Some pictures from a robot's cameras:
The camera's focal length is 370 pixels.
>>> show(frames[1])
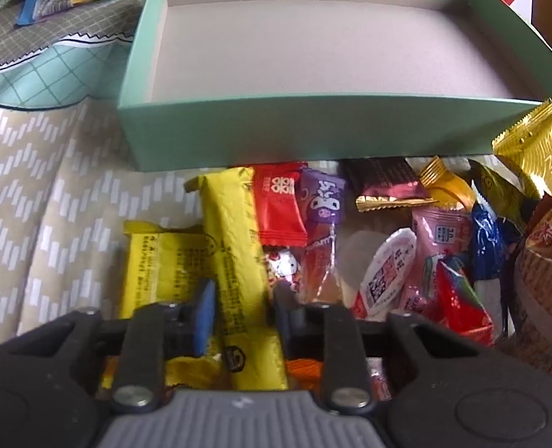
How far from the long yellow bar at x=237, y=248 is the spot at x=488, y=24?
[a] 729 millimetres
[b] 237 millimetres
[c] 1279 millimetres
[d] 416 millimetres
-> d
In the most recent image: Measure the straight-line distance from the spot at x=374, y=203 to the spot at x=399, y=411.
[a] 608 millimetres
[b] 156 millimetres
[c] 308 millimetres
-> b
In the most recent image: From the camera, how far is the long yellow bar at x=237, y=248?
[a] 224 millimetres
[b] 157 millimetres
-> b
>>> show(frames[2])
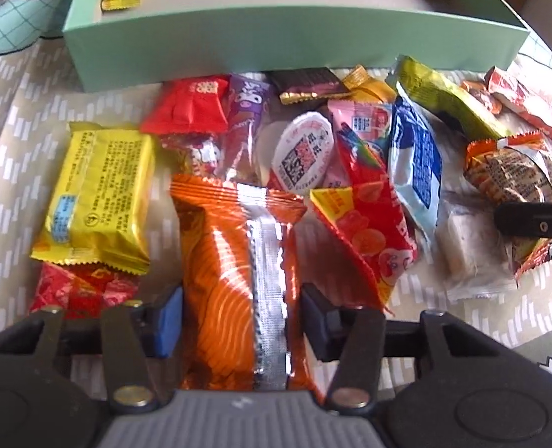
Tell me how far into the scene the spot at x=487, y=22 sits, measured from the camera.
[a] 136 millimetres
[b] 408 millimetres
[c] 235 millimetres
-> c
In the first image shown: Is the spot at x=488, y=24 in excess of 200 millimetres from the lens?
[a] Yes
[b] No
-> a
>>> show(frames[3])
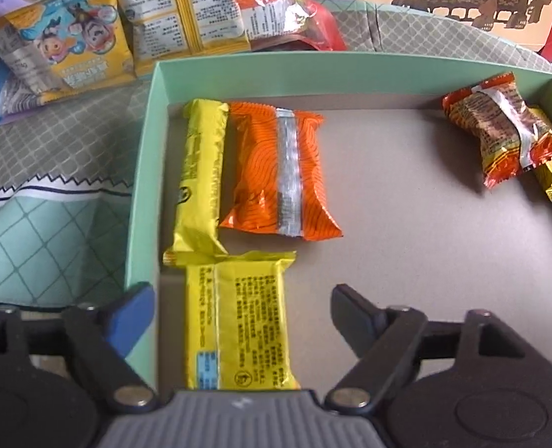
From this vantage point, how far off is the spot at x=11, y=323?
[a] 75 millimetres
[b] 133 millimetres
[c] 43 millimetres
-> a
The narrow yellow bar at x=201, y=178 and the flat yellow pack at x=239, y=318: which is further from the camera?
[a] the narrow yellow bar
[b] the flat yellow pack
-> a
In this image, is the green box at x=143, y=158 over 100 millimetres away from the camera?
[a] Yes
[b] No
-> a
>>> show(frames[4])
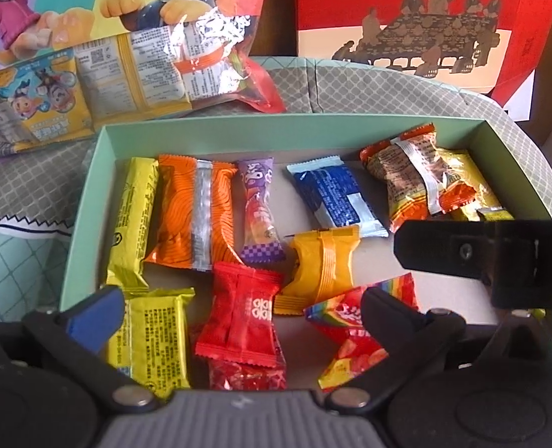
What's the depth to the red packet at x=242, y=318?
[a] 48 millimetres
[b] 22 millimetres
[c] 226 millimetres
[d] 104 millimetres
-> c
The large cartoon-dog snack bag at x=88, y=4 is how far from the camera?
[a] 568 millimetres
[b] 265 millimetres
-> b
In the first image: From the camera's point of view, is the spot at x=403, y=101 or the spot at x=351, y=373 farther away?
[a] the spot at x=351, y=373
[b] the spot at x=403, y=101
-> b
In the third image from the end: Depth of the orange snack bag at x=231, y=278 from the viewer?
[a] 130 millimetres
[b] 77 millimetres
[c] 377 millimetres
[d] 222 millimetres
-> a
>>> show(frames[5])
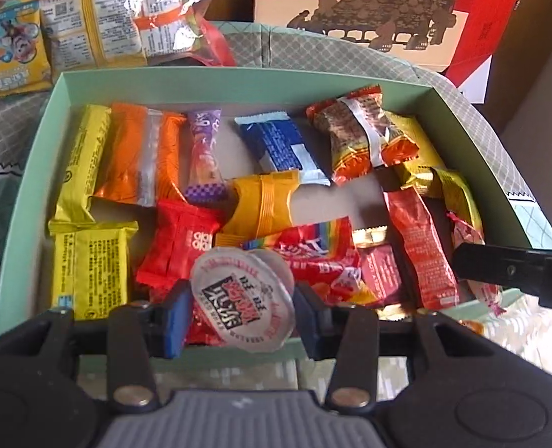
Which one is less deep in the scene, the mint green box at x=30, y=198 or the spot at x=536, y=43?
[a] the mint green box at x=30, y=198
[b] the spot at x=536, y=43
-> a
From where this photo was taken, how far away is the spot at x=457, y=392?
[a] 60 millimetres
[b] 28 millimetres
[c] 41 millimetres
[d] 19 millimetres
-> a
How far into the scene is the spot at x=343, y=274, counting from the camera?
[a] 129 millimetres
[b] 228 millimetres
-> b
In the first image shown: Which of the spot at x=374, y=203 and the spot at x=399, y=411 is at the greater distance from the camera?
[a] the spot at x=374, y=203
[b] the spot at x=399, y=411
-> a
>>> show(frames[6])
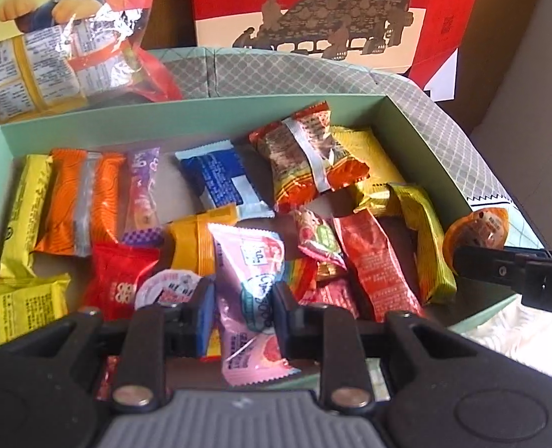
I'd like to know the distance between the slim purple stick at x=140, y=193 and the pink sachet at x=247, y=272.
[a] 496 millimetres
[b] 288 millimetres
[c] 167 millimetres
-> c
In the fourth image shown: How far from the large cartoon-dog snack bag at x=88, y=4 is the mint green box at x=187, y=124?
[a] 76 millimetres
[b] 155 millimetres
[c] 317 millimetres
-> b
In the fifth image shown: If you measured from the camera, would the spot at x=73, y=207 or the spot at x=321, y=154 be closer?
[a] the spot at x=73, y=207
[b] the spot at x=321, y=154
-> a
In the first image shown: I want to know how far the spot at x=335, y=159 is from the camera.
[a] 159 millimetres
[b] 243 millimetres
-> b
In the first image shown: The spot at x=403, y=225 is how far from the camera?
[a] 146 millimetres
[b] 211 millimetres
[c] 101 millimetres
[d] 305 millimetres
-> b
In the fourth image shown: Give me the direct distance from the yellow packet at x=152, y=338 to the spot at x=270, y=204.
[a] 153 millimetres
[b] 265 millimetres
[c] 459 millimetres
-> a
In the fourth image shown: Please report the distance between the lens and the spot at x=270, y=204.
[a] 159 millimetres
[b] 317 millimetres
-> b
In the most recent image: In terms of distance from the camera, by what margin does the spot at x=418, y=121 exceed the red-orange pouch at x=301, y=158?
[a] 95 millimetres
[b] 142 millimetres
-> b
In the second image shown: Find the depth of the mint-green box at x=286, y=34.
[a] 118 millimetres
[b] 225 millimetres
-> b
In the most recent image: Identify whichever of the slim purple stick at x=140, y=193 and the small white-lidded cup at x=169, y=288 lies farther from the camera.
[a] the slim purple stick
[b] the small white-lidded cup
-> a
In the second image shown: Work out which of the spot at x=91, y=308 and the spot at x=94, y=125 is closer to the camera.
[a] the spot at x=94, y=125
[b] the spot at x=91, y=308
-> b
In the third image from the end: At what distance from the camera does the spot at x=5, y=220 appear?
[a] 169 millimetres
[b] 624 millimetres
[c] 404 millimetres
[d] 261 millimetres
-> d
